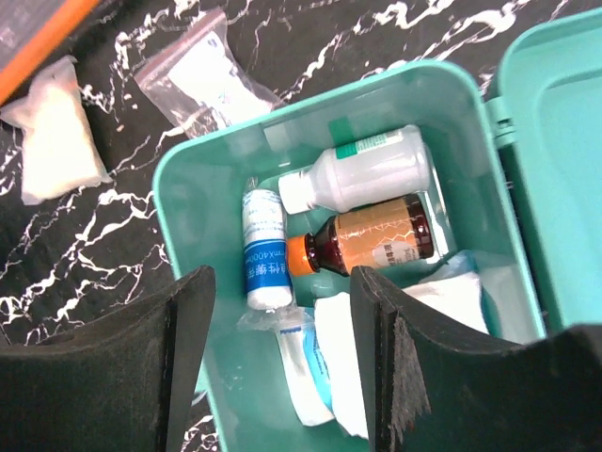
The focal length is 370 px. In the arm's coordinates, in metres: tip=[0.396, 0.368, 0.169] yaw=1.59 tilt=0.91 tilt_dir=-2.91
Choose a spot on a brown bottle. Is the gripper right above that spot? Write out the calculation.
Brown bottle: at (386, 234)
Spot straight below the gripper: (325, 254)
Offset right in the image ≈ 0.040 m
Offset up in the image ≈ 0.013 m
Image right, in the arm's axes = (cos(yaw), sin(yaw)) = (cos(1.59), sin(1.59)) = (-0.019, 1.000)
Image up, in the arm's axes = (-sin(yaw), cos(yaw)) = (-1.000, -0.019)
Move = offset right · image right + offset up · image up = 0.040 · (-0.019, 1.000) + 0.013 · (-1.000, -0.019) = (-0.014, 0.040) m
Goal = tip + move = (0.396, 0.368) + (-0.014, 0.040) = (0.382, 0.408) m
Distance to move = √((-0.014)² + 0.040²) = 0.042 m
Lined up (within 0.02 m)? 0.042 ≥ 0.02, so no
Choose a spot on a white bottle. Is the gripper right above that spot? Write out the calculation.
White bottle: at (383, 167)
Spot straight below the gripper: (325, 254)
Offset right in the image ≈ 0.038 m
Offset up in the image ≈ 0.056 m
Image right, in the arm's axes = (cos(yaw), sin(yaw)) = (cos(1.59), sin(1.59)) = (-0.019, 1.000)
Image up, in the arm's axes = (-sin(yaw), cos(yaw)) = (-1.000, -0.019)
Move = offset right · image right + offset up · image up = 0.038 · (-0.019, 1.000) + 0.056 · (-1.000, -0.019) = (-0.057, 0.037) m
Goal = tip + move = (0.396, 0.368) + (-0.057, 0.037) = (0.339, 0.405) m
Distance to move = √((-0.057)² + 0.037²) = 0.068 m
Lined up (within 0.02 m)? 0.068 ≥ 0.02, so no
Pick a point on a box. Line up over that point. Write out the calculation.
Box: at (523, 146)
Spot straight below the gripper: (325, 254)
Offset right in the image ≈ 0.097 m
Offset up in the image ≈ 0.051 m
Image right, in the arm's axes = (cos(yaw), sin(yaw)) = (cos(1.59), sin(1.59)) = (-0.019, 1.000)
Image up, in the arm's axes = (-sin(yaw), cos(yaw)) = (-1.000, -0.019)
Move = offset right · image right + offset up · image up = 0.097 · (-0.019, 1.000) + 0.051 · (-1.000, -0.019) = (-0.053, 0.096) m
Goal = tip + move = (0.396, 0.368) + (-0.053, 0.096) = (0.343, 0.464) m
Distance to move = √((-0.053)² + 0.096²) = 0.110 m
Lined up to begin with (within 0.02 m)? 0.110 ≥ 0.02, so no
